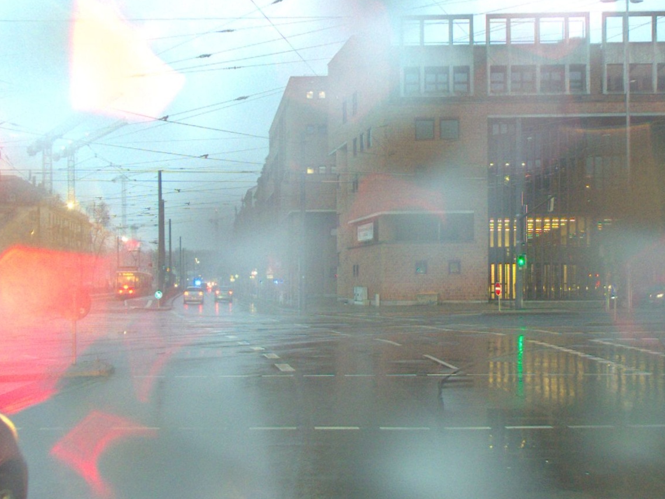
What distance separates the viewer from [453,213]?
224 ft

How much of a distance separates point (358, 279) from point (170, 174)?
209 feet

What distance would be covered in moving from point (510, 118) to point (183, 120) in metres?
57.3

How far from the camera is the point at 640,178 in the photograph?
43.1 metres

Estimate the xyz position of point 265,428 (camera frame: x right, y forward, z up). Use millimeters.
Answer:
(-693, 9849, -1774)

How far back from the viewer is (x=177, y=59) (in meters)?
13.2

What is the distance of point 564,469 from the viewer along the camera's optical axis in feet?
24.8

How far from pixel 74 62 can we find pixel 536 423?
7.58 meters

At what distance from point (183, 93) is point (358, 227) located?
6549 cm

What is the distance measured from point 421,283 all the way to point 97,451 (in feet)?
199

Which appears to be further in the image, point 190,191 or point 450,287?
point 450,287

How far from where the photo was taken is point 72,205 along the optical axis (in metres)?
13.0

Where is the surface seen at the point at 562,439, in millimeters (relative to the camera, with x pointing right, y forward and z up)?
(2270, 9130, -1789)

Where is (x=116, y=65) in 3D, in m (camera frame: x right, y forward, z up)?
(-2.91, 13.08, 2.36)

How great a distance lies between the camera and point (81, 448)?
8.42 metres

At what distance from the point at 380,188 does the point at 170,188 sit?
56.3m

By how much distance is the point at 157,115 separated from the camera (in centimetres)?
1318

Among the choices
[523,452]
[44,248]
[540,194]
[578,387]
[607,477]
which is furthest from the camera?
[540,194]

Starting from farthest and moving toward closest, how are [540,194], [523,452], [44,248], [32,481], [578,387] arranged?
1. [540,194]
2. [578,387]
3. [44,248]
4. [523,452]
5. [32,481]

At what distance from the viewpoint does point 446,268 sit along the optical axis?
6826 cm

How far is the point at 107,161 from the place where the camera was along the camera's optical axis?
13122 mm

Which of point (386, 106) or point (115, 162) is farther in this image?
point (386, 106)
